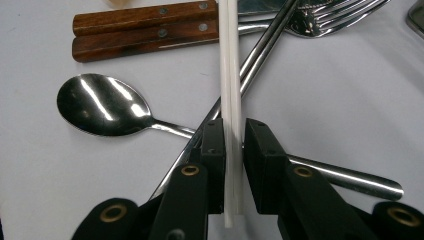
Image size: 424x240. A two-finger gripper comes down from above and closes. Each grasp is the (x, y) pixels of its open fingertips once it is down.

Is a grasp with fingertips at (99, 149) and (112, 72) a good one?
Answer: Yes

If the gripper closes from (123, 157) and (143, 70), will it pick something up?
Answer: No

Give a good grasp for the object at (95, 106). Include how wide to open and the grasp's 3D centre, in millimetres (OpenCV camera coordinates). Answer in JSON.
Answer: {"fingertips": [[89, 154], [113, 69]], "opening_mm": 55, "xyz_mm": [-65, -7, 129]}

